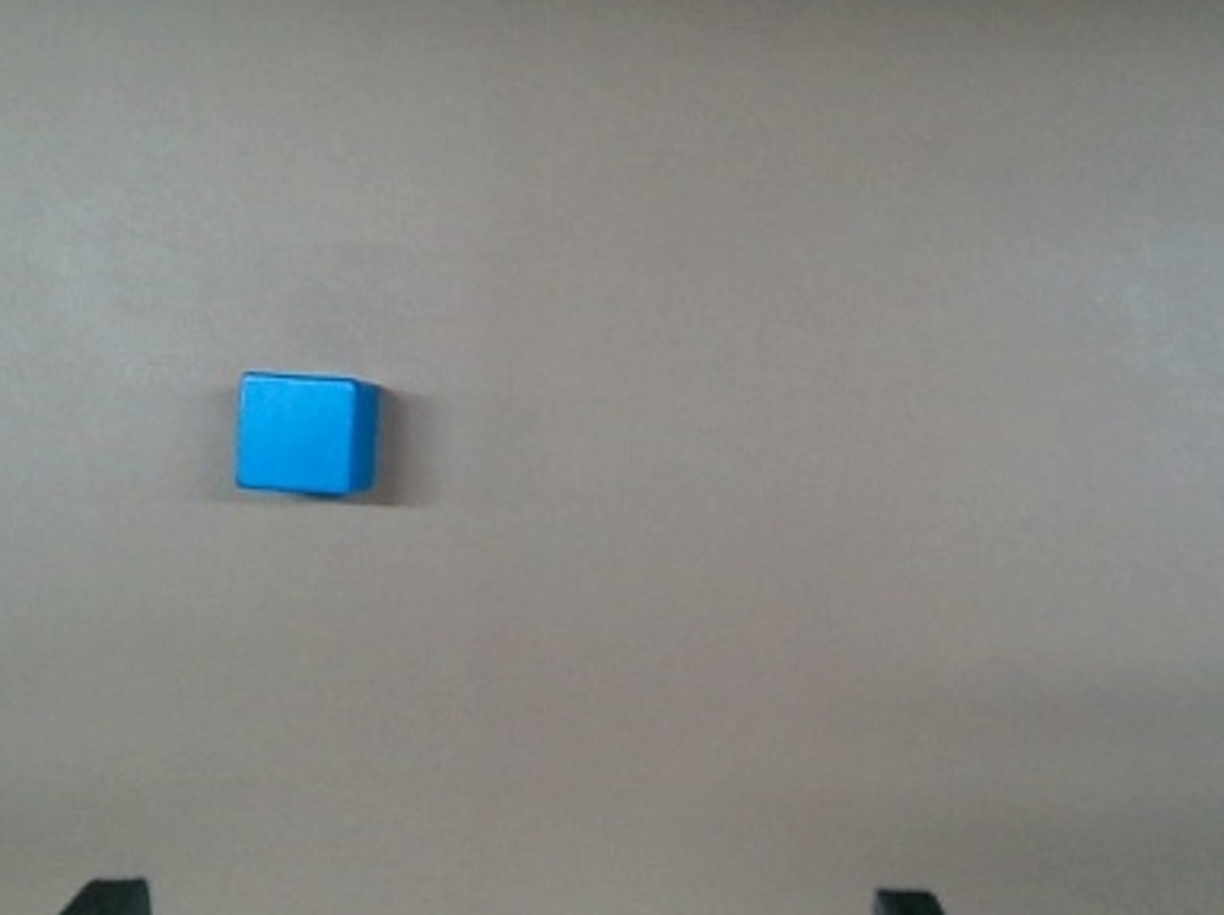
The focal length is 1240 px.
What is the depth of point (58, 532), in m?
0.570
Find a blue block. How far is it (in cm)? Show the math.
Pixel: (303, 427)
Opposite edges: (238, 430), (375, 439)
Apparent size = sqrt((375 - 238)**2 + (439 - 430)**2) = 137 px
Physical size ~ 5.7 cm
Depth = focal length * physical size / apparent size = 1240 * 5.7 / 137 = 51.6 cm
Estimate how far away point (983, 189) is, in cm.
55.6
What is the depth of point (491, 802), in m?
0.570
